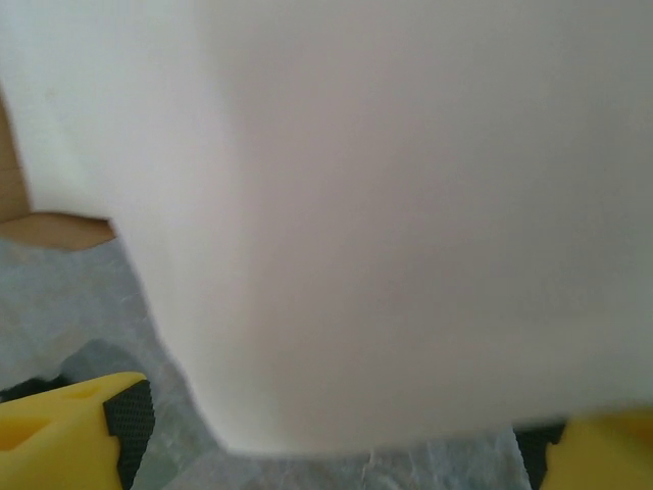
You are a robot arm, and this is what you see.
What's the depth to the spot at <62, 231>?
That's 141 millimeters.
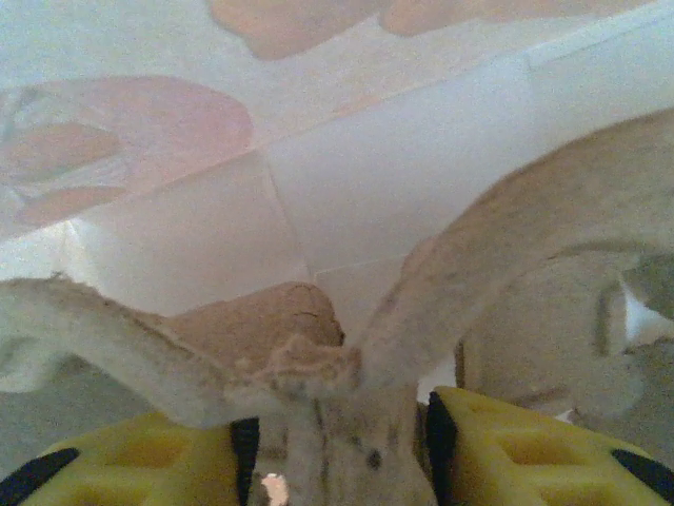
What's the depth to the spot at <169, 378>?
That's 63 millimeters.
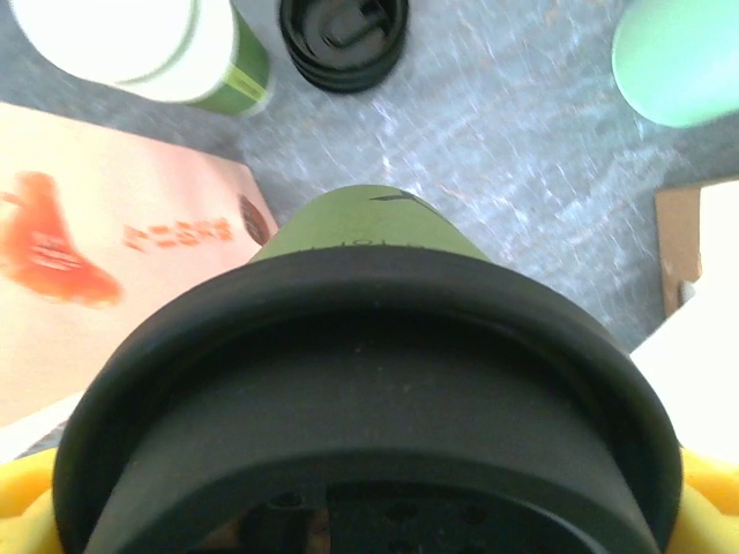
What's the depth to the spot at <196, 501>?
That's 45 millimeters.
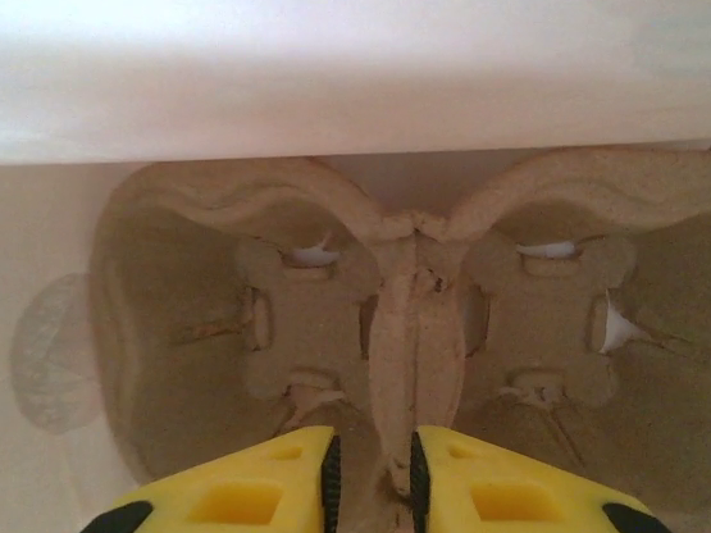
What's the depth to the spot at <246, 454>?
That's 78 millimeters.
